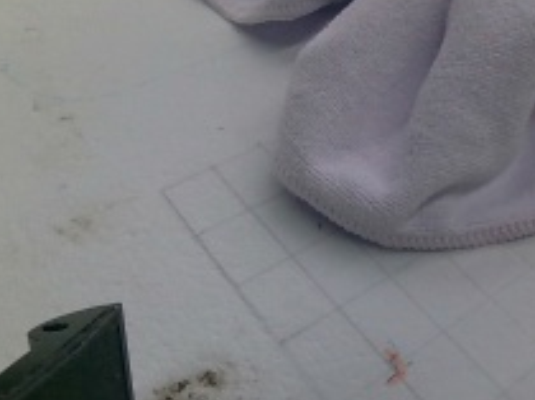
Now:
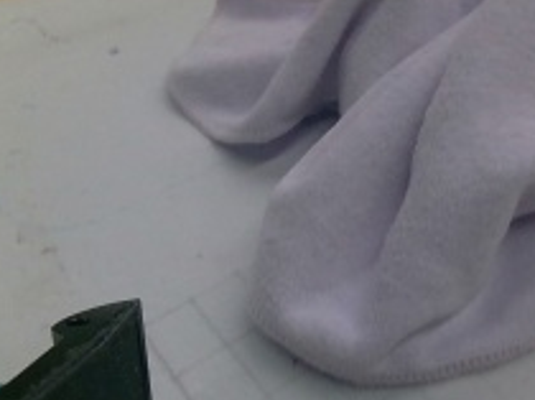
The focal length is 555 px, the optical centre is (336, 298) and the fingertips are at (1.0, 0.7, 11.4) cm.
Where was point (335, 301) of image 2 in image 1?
[363, 160]
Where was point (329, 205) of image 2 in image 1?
[361, 58]
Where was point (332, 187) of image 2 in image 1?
[364, 39]
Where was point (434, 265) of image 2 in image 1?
[469, 115]
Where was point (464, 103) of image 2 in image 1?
out of view
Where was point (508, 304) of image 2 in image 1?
out of view
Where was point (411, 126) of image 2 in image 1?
out of view
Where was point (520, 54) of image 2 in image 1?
out of view
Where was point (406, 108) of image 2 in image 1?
out of view
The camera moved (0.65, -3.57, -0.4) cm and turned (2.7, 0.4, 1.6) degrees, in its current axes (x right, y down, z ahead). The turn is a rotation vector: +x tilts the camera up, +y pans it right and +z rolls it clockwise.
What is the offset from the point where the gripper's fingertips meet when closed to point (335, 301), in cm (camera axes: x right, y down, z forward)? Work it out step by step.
In image 1: (363, 160)
Lens distortion: small
Corrected for the turn = (363, 160) rotated by (-2.7, -0.4, -1.6) degrees = (355, 187)
Parallax in y = 187 - 301 = -114 px
Pixels from centre = 187 - 298 = -111 px
Depth = (focal length * move down - pixels from centre * move ahead) / parallax = (555 * (-3.57) - (-111) * (-0.4)) / (-114) = (-1981.35 - 44.4) / (-114) = -2025.75 / (-114) = 17.8 cm
Right of the camera = (x - centre x) * depth / focal length = (335 - 336) * 17.8 / 555 = 0.0 cm
Down from the camera = (y - centre y) * depth / focal length = (301 - 298) * 17.8 / 555 = 0.1 cm
Offset = (right, down, depth) - fingertips = (0.0, 0.1, 17.8) - (1.0, 0.7, 11.4) = (-1.0, -0.6, 6.4) cm
Would closing now pinch that exact spot? no
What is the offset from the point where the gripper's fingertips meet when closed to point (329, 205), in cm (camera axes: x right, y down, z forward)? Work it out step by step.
In image 1: (361, 58)
Lens distortion: small
Corrected for the turn = (361, 58) rotated by (-2.7, -0.4, -1.6) degrees = (350, 88)
Parallax in y = 88 - 205 = -117 px
Pixels from centre = 88 - 298 = -210 px
Depth = (focal length * move down - pixels from centre * move ahead) / parallax = (555 * (-3.57) - (-210) * (-0.4)) / (-117) = (-1981.35 - 84) / (-117) = -2065.35 / (-117) = 17.7 cm
Right of the camera = (x - centre x) * depth / focal length = (329 - 336) * 17.7 / 555 = -0.2 cm
Down from the camera = (y - centre y) * depth / focal length = (205 - 298) * 17.7 / 555 = -3.0 cm
Offset = (right, down, depth) - fingertips = (-0.2, -3.0, 17.7) - (1.0, 0.7, 11.4) = (-1.2, -3.7, 6.3) cm
Would closing now pinch that exact spot? no
